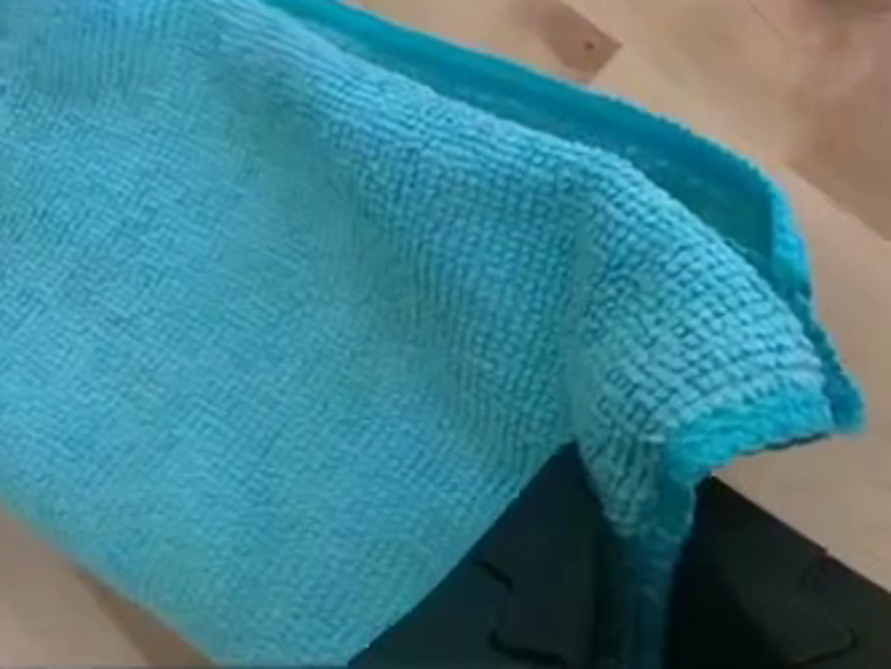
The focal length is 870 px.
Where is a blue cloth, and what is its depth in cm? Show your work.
Pixel: (268, 266)
Opposite edges: (104, 577), (336, 3)
Apparent size = √((336 − 104)² + (577 − 3)²) = 619 px
Physical size ≈ 10.2 cm
Depth = focal length × physical size ÷ apparent size = 870 × 10.2 ÷ 619 = 14.3 cm
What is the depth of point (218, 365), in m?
0.138
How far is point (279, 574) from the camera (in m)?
0.130
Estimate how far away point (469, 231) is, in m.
0.120
